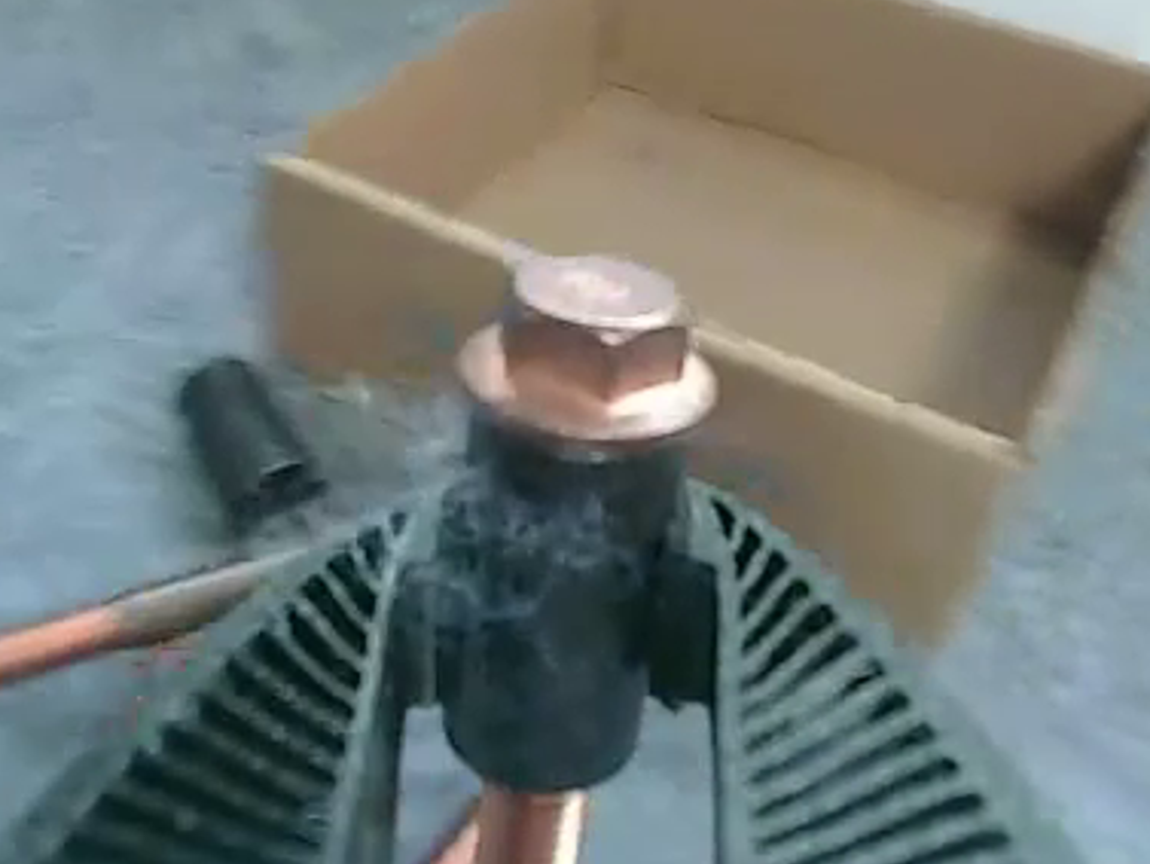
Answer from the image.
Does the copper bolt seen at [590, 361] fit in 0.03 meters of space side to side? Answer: Yes.
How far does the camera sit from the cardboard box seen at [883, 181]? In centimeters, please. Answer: It's roughly 36.9 centimeters from the lens.
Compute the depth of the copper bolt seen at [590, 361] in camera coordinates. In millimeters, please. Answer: 102 millimeters or so.
